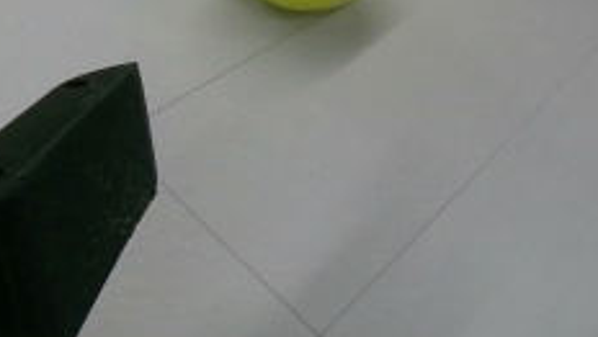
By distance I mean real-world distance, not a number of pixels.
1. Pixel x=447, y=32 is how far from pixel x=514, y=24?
I get 3.5 cm.
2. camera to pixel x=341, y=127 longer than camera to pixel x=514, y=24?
no
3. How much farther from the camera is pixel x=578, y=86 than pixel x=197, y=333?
About 7.0 cm further away.
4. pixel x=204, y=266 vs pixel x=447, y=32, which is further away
Looks like pixel x=447, y=32.
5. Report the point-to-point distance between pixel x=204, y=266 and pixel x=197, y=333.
That's roughly 1.9 cm.
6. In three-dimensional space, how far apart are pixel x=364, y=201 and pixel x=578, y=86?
Just about 11.4 cm.
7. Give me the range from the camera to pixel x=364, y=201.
The camera is 18.0 cm from pixel x=364, y=201.
